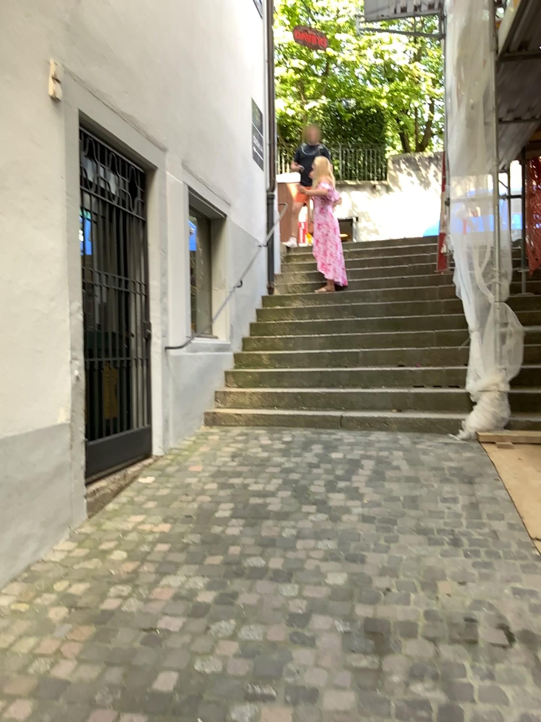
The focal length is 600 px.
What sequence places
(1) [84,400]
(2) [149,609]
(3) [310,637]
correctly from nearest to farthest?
(3) [310,637], (2) [149,609], (1) [84,400]

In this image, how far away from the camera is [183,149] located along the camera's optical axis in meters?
4.85

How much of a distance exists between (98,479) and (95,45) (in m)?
2.59

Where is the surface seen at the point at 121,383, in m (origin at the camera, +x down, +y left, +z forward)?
(0.16, 1.00, 4.01)

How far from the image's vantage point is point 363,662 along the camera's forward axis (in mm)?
2049

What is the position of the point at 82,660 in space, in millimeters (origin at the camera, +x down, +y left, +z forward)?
(1074, 678, 2146)

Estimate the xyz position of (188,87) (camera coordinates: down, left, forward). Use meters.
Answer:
(-2.23, 0.68, 4.95)

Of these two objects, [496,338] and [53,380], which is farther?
[496,338]

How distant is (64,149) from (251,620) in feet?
8.15

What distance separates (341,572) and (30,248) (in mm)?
2085

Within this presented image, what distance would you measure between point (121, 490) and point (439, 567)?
2055 millimetres

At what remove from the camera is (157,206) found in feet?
14.6

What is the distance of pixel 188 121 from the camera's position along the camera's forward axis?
497cm

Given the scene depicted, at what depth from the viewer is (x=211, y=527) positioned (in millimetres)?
3182

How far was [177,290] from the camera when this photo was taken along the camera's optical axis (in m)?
4.81

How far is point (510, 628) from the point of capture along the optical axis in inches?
86.0

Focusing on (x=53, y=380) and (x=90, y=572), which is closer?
(x=90, y=572)

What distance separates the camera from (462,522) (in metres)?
3.05

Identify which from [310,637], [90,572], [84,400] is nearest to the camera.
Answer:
[310,637]

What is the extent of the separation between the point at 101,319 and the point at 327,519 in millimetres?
1897

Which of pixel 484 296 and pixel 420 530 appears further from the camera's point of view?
pixel 484 296

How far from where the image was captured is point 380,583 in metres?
2.53

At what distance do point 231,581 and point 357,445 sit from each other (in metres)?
1.99
